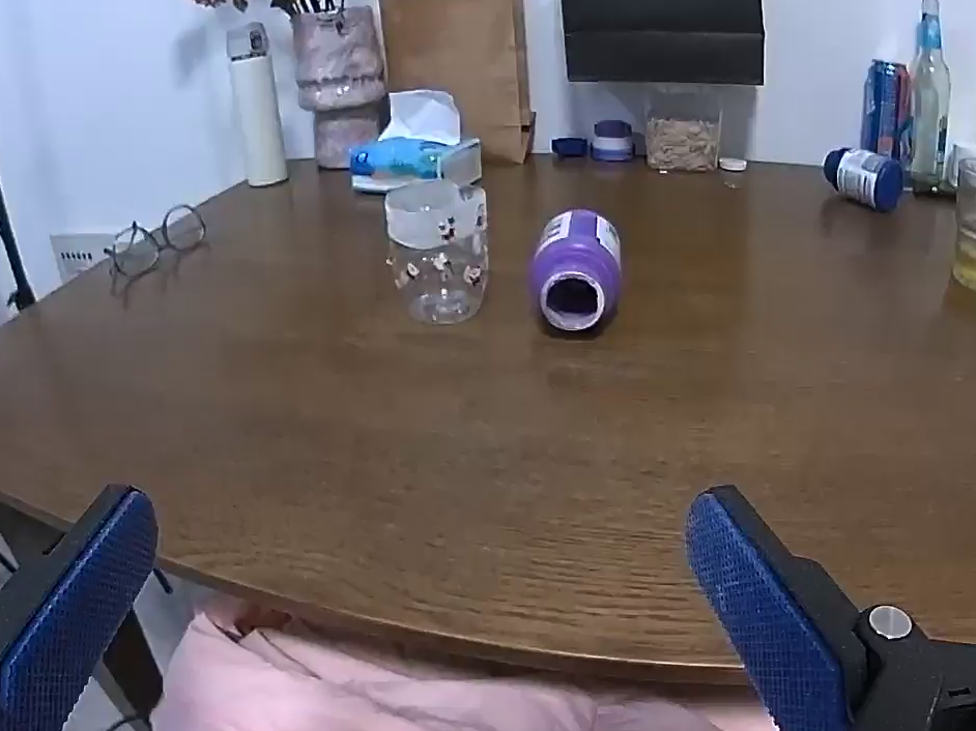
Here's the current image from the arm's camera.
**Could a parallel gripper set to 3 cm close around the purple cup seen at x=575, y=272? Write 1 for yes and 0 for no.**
0

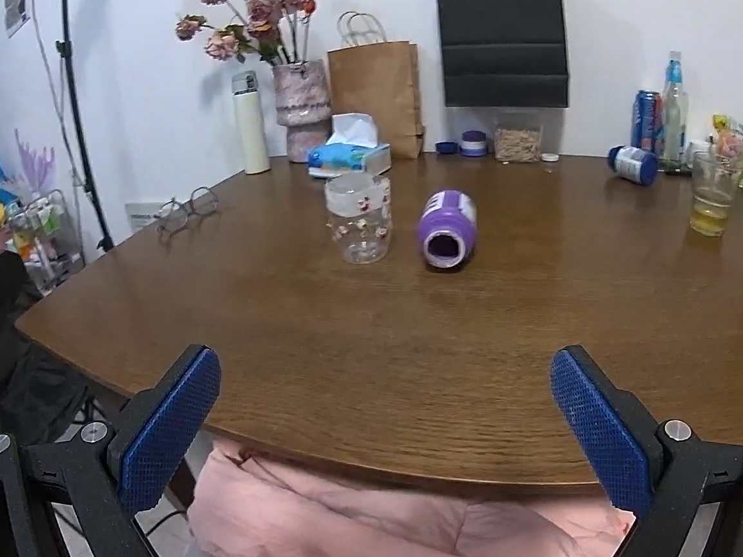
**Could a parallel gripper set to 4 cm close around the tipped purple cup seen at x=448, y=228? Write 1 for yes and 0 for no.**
0

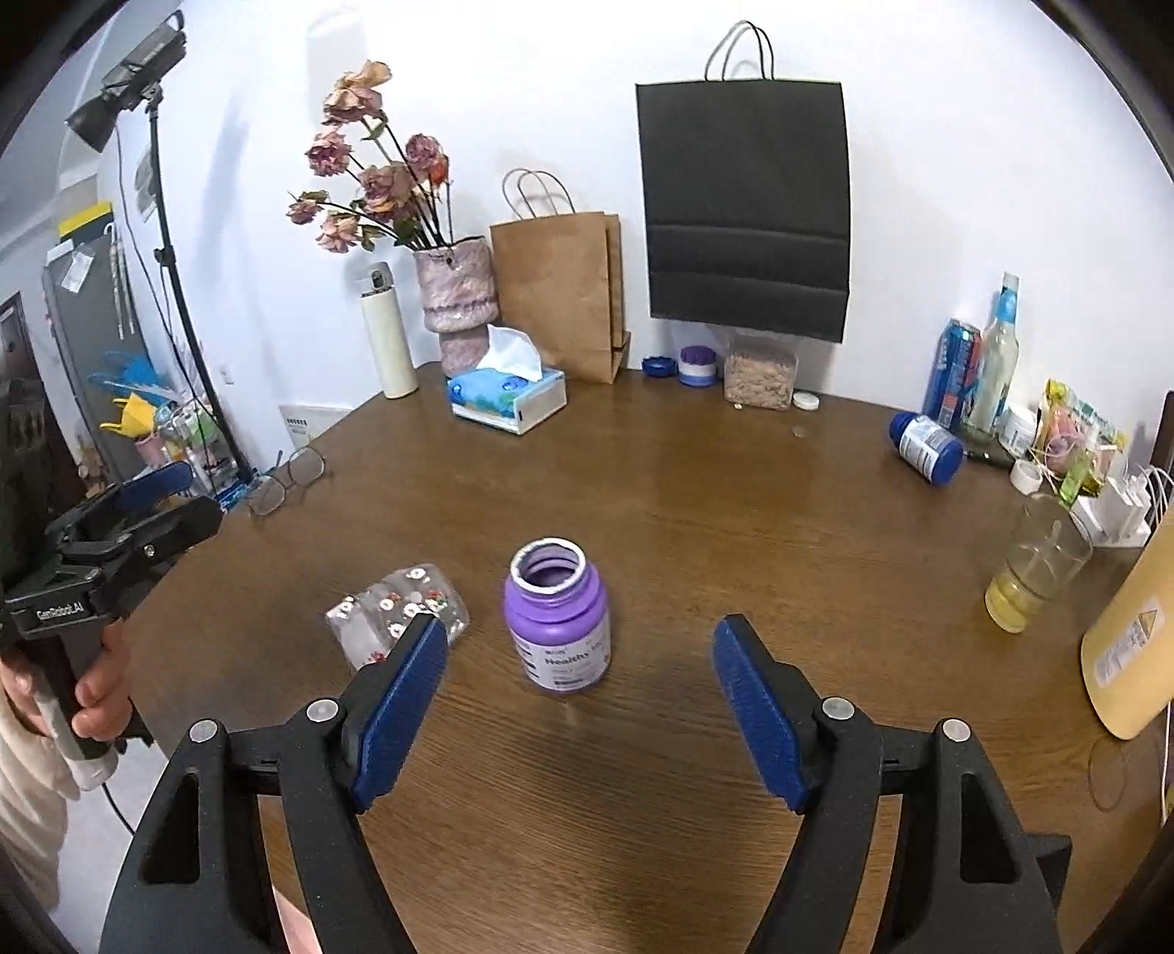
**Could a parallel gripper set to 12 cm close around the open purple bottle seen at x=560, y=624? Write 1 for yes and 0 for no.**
1

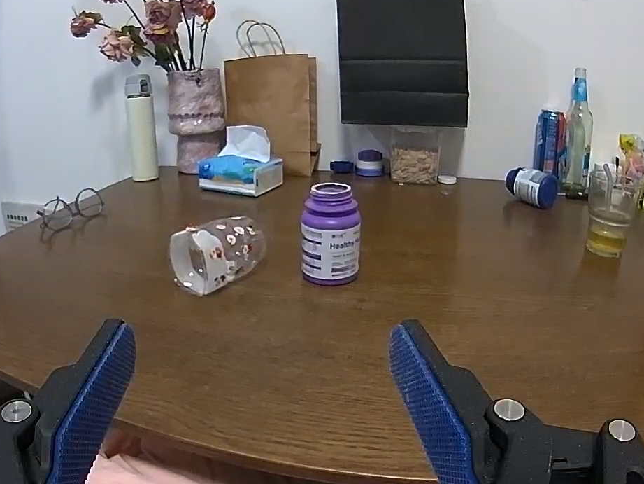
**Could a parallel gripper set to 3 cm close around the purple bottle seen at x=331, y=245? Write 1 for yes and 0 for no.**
0

